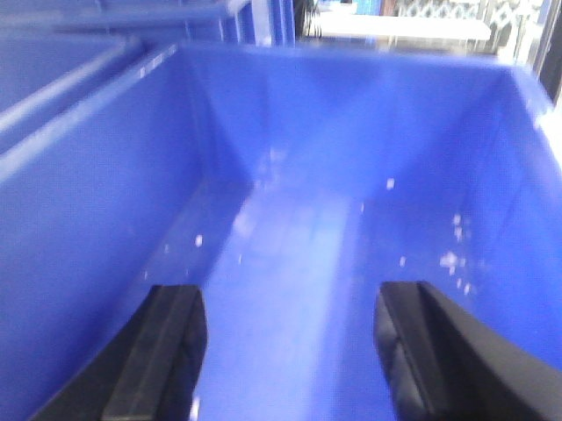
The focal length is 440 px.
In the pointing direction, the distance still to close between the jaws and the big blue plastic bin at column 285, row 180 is 384 millimetres.
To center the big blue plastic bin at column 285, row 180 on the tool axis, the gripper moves 9 millimetres to the right and 98 millimetres down.
